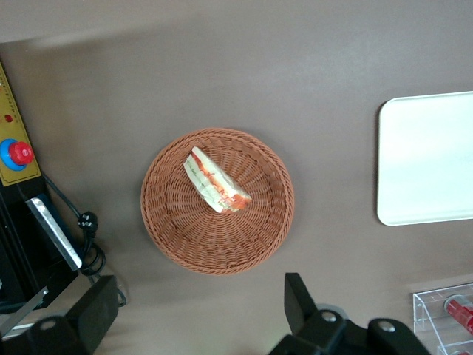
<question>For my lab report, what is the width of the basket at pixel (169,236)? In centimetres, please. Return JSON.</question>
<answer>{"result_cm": 29.2}</answer>
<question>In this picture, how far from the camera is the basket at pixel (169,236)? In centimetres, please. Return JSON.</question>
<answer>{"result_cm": 58.8}</answer>
